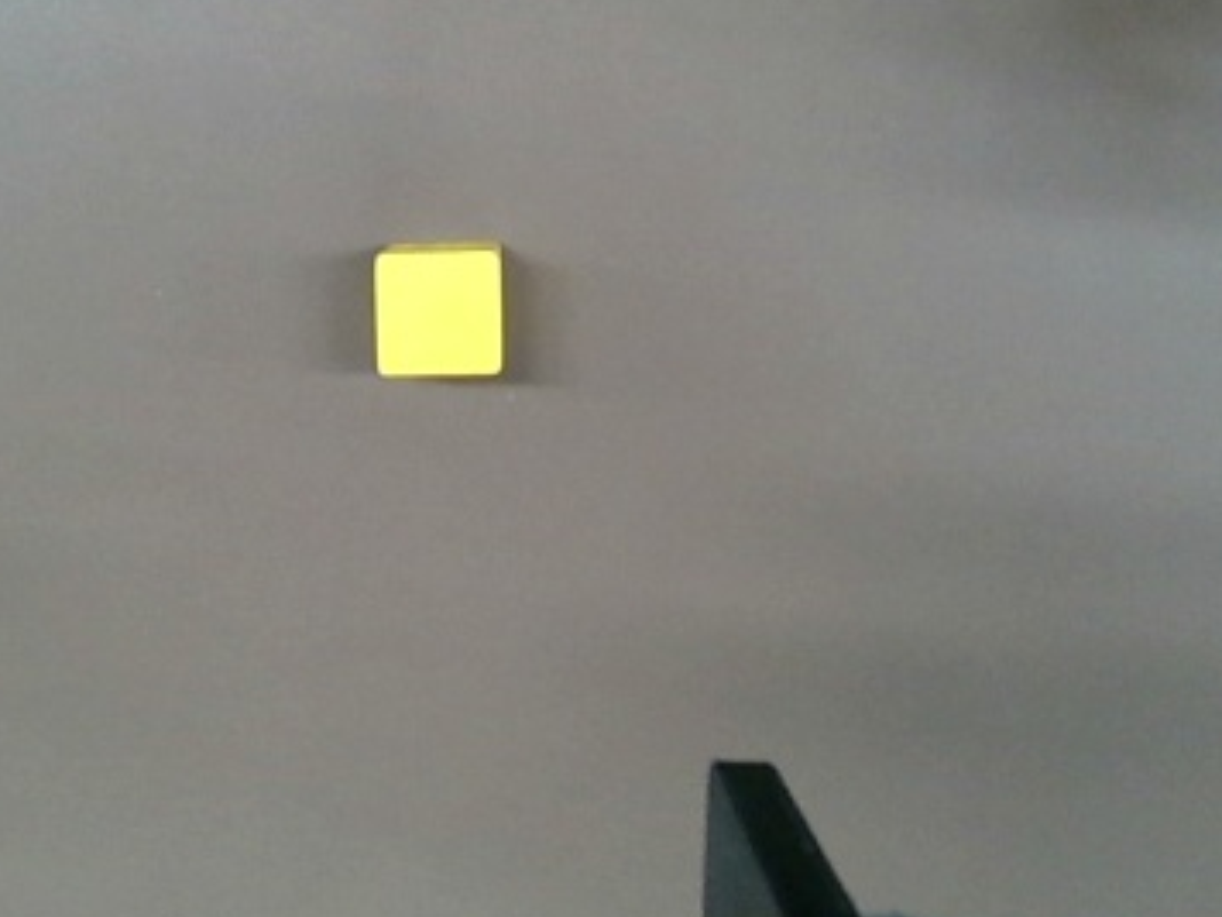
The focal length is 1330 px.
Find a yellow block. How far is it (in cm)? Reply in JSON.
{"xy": [434, 290], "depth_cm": 53.1}
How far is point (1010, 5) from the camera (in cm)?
54.6
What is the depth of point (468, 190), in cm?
57.4
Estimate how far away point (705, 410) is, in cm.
57.9
